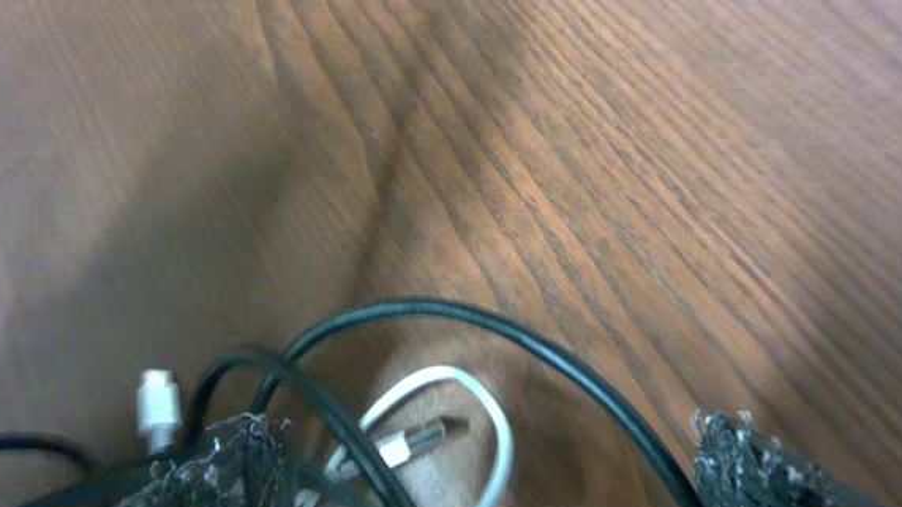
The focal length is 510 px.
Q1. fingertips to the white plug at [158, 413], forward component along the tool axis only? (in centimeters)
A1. 6.7 centimeters

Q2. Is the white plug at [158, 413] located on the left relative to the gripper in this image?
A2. Yep

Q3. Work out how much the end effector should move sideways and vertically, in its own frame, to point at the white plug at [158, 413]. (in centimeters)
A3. 10.9 centimeters left, then 4.2 centimeters down

